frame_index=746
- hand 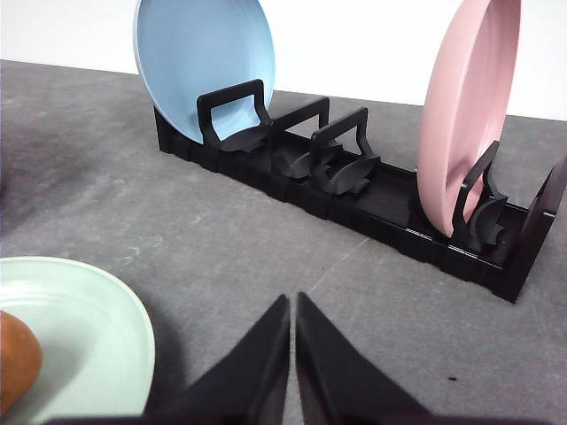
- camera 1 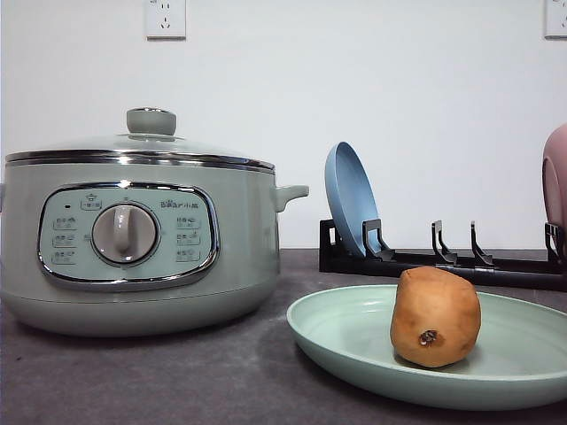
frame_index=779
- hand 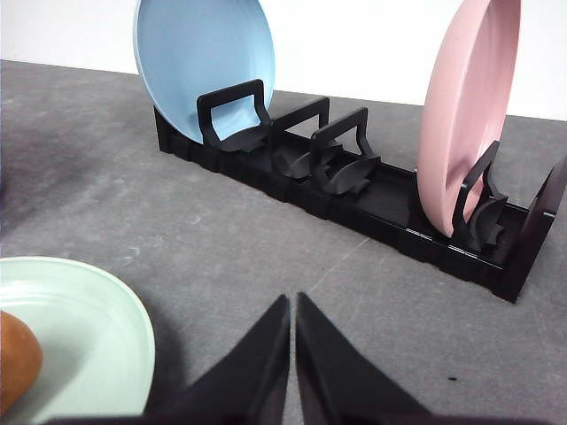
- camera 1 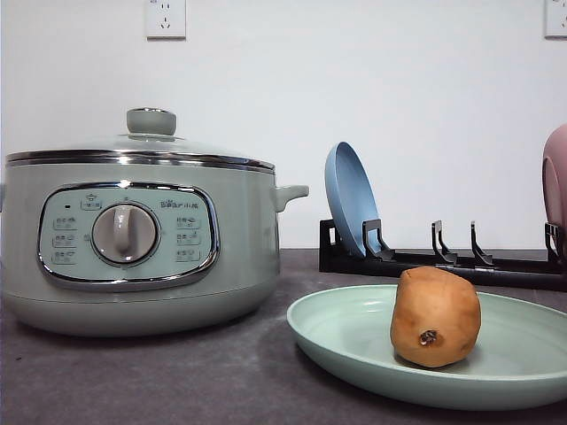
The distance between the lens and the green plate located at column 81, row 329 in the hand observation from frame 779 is two hundred fifty-two millimetres.
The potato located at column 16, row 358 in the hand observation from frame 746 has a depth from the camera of one hundred ninety-five millimetres.
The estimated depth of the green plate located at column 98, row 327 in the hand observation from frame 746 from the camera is two hundred fifty-one millimetres.
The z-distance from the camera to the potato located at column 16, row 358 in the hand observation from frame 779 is one hundred ninety-four millimetres.
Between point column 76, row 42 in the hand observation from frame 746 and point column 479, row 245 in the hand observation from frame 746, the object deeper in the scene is point column 76, row 42 in the hand observation from frame 746.
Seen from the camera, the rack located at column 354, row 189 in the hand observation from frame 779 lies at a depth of four hundred twelve millimetres.
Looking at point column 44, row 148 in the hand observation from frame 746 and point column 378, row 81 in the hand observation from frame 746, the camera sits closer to point column 44, row 148 in the hand observation from frame 746.
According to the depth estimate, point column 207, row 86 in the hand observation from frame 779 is four hundred seventy-six millimetres from the camera.
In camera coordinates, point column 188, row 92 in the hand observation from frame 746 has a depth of four hundred fifty-five millimetres.
